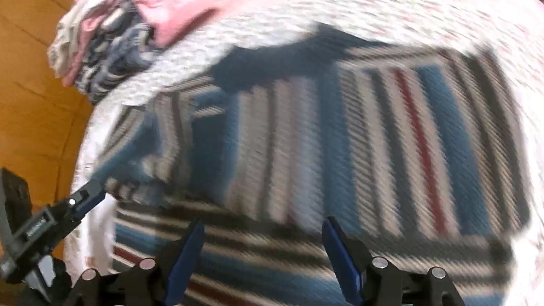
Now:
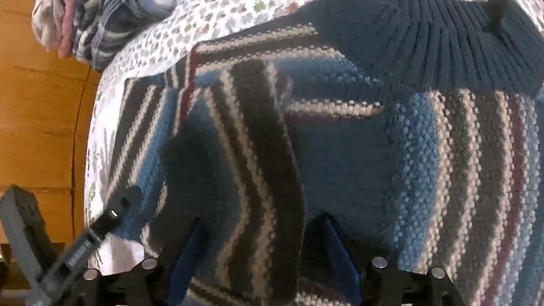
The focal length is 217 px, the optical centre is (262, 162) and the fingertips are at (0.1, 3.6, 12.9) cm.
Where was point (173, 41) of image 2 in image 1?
[150, 85]
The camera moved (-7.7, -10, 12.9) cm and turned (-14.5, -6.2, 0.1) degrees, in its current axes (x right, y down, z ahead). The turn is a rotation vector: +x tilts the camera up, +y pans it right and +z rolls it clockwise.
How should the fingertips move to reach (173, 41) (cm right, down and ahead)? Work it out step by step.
Match in image 1: (150, 85)
Lens distortion: too large to triangulate
Depth ≈ 22.3 cm
Right of the camera ≈ -11.0 cm
Down from the camera ≈ -15.0 cm
Offset = (right, down, depth) - fingertips = (-11.0, -15.0, 22.3) - (0.1, 3.6, 12.9) = (-11.1, -18.6, 9.4) cm
If I closed now, would that point be between the fingertips? no
